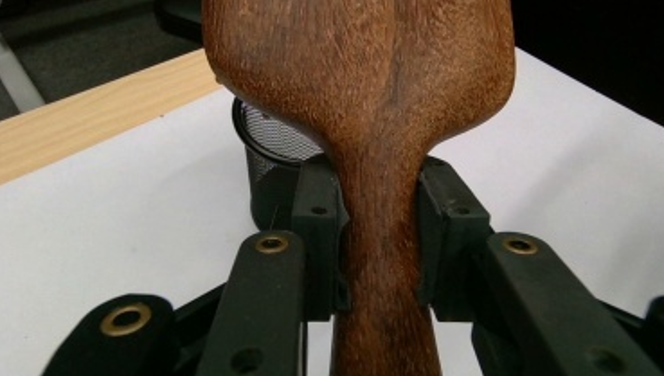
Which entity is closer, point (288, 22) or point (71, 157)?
point (288, 22)

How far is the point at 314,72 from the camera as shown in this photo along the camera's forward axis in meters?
0.101

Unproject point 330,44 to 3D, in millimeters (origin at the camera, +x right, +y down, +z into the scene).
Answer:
(0, -37, 100)

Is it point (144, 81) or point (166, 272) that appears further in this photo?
point (144, 81)

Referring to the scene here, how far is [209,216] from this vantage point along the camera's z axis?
11.59 inches

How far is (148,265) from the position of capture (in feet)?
0.876

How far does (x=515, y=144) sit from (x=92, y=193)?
1.203ft

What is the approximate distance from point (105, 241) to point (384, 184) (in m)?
0.249

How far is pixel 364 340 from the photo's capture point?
8.4 centimetres

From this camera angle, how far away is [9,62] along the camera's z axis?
4.215 feet

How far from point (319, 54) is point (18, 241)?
10.90 inches

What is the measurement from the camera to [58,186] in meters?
0.300

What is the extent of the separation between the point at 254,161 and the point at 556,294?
0.626 ft

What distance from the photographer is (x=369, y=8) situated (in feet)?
0.325

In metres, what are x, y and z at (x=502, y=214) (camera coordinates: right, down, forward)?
(0.141, 0.022, 0.317)

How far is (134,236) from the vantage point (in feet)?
0.916

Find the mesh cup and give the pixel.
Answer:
[269,155]

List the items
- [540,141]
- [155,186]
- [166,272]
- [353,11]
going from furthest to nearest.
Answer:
[540,141], [155,186], [166,272], [353,11]
